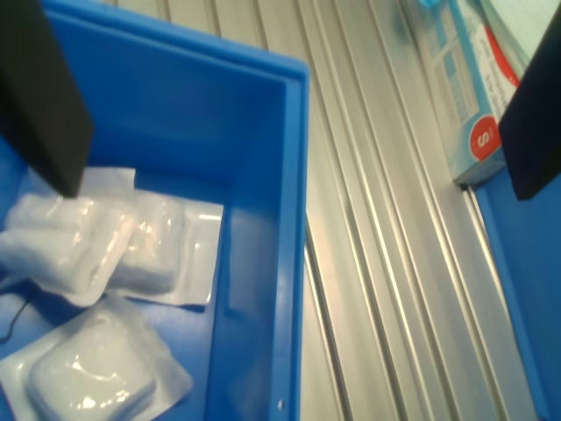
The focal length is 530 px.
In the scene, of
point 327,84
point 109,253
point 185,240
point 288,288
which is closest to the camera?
point 288,288

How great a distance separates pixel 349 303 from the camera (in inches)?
14.83

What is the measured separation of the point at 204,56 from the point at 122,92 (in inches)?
2.16

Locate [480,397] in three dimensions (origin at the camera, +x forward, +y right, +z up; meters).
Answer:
(0.383, 0.142, -0.137)

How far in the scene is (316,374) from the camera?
34.6 centimetres

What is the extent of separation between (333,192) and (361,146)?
5.6 cm

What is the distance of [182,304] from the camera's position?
13.03 inches

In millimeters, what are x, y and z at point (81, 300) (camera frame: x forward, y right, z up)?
(274, -102, -49)

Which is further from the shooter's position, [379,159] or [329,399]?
[379,159]

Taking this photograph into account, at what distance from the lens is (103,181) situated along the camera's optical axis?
301 millimetres

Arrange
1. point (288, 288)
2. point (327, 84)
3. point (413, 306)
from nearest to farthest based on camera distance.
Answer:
point (288, 288)
point (413, 306)
point (327, 84)

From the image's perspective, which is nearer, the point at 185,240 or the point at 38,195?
the point at 38,195

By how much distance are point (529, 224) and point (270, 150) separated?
0.24m

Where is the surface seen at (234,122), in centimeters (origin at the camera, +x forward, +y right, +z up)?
(31.2, -2.7, 4.8)

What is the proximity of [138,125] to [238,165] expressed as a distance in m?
0.07

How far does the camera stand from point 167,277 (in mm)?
316

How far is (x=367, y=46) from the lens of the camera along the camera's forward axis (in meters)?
0.50

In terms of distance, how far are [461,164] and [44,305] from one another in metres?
0.33

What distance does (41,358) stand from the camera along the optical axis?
26.7 centimetres

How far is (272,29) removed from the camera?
46.2cm

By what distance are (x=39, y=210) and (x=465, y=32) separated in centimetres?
36.9

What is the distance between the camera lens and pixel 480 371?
39.2 cm

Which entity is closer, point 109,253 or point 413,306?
point 109,253
